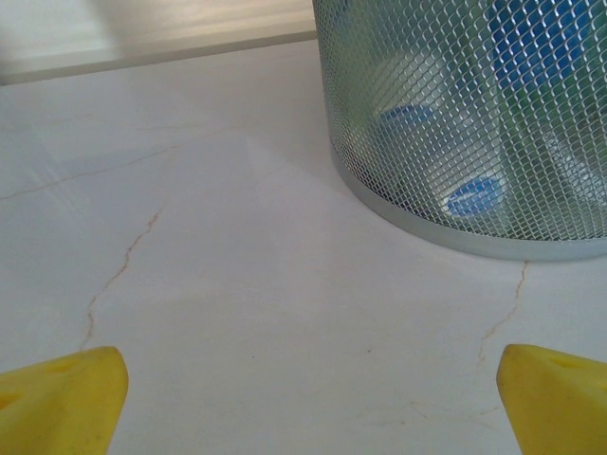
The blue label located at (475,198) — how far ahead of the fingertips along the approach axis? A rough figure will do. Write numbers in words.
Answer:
nine centimetres
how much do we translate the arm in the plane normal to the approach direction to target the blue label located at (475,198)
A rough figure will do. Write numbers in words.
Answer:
right seven centimetres and up one centimetre
